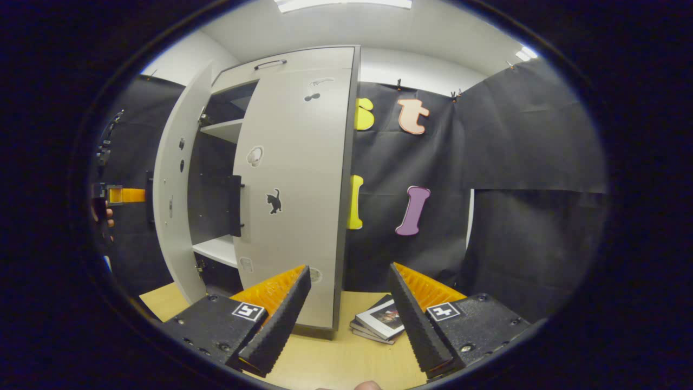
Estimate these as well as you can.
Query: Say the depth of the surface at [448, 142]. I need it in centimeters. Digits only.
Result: 80.2
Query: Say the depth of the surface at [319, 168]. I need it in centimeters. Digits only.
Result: 34.1
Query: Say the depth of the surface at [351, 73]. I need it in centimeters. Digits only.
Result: 32.8
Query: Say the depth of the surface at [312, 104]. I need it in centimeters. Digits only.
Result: 33.4
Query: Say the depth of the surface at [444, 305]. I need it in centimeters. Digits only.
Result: 6.7
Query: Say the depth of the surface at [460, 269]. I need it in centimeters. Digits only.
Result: 77.3
